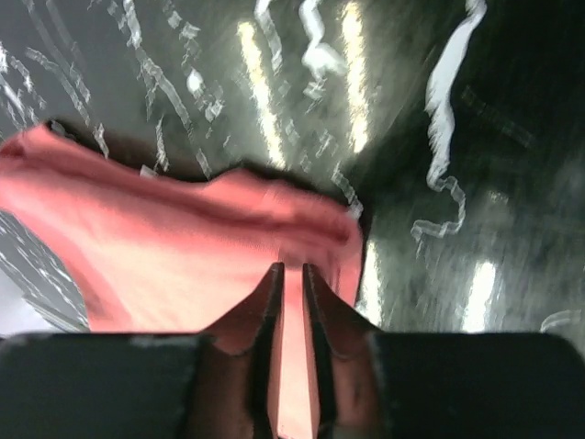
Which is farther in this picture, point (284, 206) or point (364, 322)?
point (284, 206)

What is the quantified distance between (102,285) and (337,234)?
7.59 inches

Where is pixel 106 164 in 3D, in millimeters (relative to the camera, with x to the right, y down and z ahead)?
(-97, -29, 188)

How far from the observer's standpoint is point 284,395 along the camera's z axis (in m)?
0.23

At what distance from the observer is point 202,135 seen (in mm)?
157

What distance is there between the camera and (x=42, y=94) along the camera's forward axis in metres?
0.20

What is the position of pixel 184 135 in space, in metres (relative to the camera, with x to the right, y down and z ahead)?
(-0.049, -0.038, 0.163)

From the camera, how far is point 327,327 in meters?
0.08

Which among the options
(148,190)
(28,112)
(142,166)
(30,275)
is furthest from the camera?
(30,275)

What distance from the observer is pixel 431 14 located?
8.8cm

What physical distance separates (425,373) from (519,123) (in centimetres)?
8.7

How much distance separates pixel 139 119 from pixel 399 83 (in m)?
0.13

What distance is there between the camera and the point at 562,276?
0.372ft

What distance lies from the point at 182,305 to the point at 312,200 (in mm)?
125

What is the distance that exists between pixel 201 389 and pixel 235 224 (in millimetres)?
120

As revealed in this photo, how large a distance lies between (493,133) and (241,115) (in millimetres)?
87

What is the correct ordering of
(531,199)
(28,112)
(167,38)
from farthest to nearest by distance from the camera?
1. (28,112)
2. (167,38)
3. (531,199)

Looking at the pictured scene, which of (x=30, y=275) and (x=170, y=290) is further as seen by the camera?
(x=30, y=275)

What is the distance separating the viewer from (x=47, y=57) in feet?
0.58

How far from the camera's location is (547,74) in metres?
0.08

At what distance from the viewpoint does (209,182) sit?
16.4 cm

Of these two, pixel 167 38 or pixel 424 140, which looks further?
pixel 167 38

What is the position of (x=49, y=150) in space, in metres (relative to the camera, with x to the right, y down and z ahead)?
(-0.137, -0.039, 0.202)
